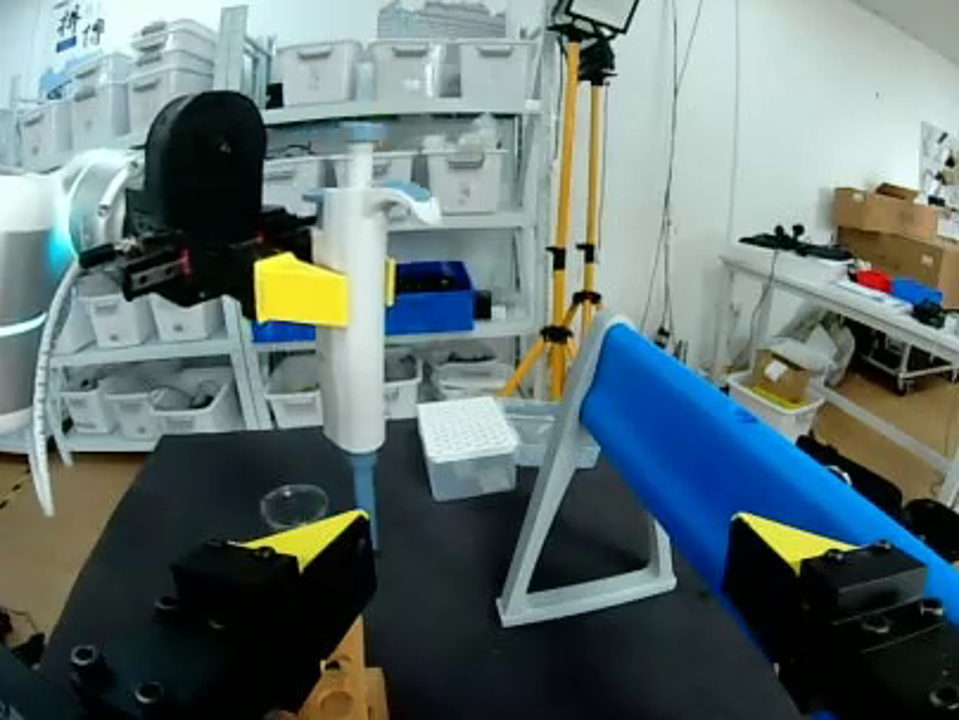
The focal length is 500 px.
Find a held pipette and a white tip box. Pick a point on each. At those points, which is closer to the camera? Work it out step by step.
Held pipette: pixel (350, 324), depth ≈ 19.1 cm
White tip box: pixel (468, 447), depth ≈ 55.0 cm
Comparison: 19.1 < 55.0
Answer: held pipette
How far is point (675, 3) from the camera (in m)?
2.17
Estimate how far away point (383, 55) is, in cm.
148.1
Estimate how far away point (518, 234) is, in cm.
226.9
